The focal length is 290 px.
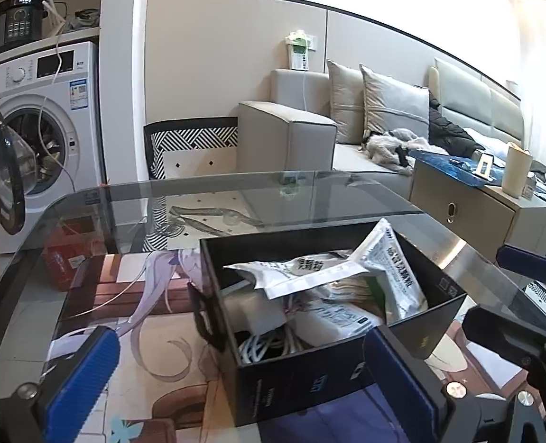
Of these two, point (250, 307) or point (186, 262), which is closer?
point (250, 307)

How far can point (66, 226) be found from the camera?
0.360 m

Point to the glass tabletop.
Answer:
(292, 198)

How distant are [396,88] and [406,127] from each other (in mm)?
212

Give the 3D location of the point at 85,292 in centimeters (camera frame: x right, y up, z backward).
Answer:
(-18.8, -6.9, -24.3)

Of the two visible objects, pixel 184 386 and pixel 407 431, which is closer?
pixel 407 431

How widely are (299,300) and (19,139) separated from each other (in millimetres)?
960

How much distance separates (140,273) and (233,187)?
1.011ft

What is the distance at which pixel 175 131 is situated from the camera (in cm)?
147.8

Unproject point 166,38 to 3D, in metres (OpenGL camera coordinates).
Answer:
(-0.528, 0.991, -1.249)

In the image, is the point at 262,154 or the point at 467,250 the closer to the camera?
the point at 467,250

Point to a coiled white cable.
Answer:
[268,345]

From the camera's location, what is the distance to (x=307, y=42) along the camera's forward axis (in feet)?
4.612

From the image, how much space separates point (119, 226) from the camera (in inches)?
14.81

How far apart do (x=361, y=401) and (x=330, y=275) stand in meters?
0.106

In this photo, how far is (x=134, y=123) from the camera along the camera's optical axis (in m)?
0.959

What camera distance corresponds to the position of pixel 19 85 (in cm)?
65.8

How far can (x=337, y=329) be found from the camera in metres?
0.160

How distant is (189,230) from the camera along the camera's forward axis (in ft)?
1.272
